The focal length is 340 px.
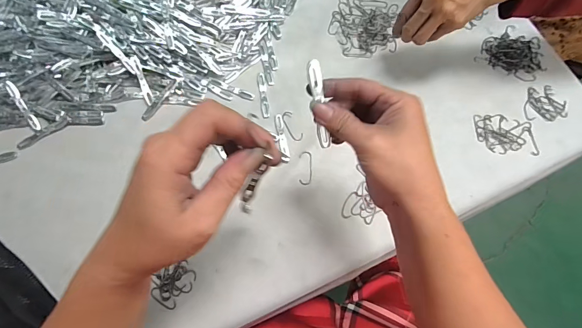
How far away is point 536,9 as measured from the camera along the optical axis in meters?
0.411

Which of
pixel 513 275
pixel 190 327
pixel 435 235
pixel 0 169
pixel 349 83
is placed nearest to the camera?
pixel 435 235

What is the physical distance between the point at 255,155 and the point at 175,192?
52 mm

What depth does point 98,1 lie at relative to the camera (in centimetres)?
46.9

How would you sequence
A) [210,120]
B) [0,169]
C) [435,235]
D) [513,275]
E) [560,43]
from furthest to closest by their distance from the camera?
[513,275]
[560,43]
[0,169]
[435,235]
[210,120]

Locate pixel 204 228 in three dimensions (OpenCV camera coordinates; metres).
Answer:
(-0.050, 0.037, 0.197)

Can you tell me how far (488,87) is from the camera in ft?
1.664

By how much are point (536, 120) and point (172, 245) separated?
1.730 ft

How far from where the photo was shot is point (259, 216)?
42.4 cm

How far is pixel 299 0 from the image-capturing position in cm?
53.7

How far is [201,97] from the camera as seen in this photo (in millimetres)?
472

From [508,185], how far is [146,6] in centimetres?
54.7

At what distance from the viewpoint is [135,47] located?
0.458 meters

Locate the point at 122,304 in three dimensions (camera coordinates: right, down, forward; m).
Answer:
(-0.112, 0.093, 0.226)

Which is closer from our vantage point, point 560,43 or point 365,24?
point 365,24

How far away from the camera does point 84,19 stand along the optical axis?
0.463 m

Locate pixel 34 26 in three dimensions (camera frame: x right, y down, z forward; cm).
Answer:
(-34.5, -18.4, 45.9)

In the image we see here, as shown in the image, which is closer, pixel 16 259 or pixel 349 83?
pixel 349 83

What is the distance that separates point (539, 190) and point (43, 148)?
1.533 metres

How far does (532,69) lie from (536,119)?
0.274 ft

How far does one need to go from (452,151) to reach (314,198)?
205 millimetres

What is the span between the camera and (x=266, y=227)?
420 mm

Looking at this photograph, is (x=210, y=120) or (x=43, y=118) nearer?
(x=210, y=120)
